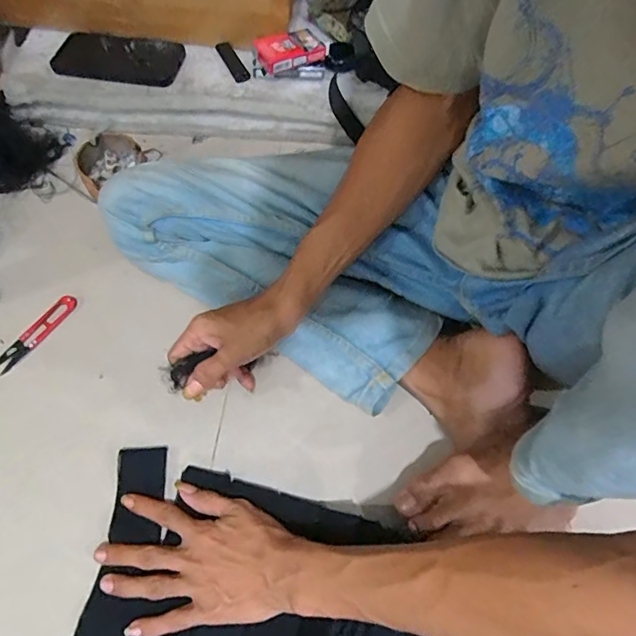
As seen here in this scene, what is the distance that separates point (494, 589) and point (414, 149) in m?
0.329

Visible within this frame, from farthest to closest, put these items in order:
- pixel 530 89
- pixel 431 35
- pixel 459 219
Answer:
pixel 459 219, pixel 431 35, pixel 530 89

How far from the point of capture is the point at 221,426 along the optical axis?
0.486m

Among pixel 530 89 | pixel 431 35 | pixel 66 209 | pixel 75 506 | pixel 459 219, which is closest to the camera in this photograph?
pixel 530 89

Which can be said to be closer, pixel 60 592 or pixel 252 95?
pixel 60 592

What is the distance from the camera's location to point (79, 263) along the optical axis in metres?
0.560

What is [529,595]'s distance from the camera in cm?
27.5

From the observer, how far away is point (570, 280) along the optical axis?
0.350 metres

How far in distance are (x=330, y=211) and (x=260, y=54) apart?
0.977 ft

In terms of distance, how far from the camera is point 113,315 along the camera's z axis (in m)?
0.525

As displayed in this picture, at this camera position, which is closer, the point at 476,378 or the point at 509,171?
the point at 509,171

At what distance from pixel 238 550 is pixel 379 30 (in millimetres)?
448

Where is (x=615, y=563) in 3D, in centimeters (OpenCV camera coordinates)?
(15.4, 12.7, 26.0)

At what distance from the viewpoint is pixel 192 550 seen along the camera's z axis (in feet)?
1.369

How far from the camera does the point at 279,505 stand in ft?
1.508

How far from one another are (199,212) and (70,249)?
0.213 meters

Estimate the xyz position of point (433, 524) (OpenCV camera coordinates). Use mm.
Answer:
(98, 177, 420)

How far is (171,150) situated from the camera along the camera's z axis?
0.640 meters

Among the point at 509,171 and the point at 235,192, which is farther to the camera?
the point at 235,192

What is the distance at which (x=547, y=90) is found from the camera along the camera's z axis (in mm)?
289

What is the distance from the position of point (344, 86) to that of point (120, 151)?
308 millimetres

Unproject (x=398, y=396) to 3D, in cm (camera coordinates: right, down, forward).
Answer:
(8.6, 8.5, 52.0)

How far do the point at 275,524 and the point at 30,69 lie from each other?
66.4 cm
